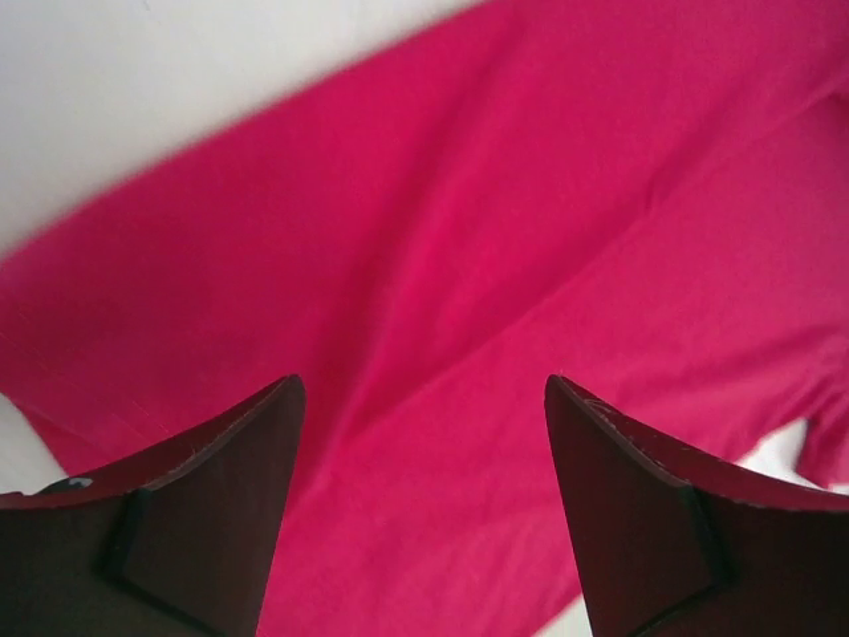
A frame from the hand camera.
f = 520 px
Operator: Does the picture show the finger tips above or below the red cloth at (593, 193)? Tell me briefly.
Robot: In the picture, the finger tips are below the red cloth at (593, 193).
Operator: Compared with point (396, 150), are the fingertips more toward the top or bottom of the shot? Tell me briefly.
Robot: The fingertips are nearer the bottom of the shot than point (396, 150).
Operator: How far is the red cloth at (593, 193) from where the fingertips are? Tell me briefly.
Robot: 0.137 meters from the fingertips.
